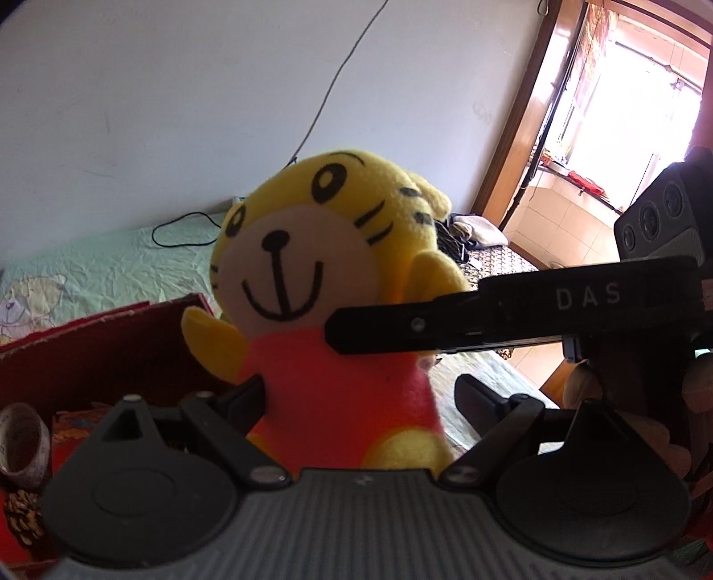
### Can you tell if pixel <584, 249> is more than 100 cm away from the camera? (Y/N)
Y

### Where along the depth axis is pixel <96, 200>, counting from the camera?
45.5 cm.

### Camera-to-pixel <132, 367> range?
About 26.2 cm from the camera.

